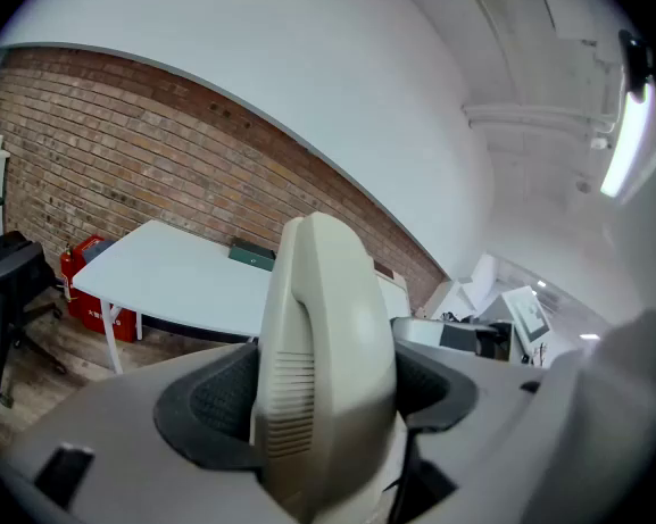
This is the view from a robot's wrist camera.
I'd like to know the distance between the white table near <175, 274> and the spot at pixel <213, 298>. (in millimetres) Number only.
168
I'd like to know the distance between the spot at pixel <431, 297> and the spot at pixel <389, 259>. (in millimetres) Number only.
1631
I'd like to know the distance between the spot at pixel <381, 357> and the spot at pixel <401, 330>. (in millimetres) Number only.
80
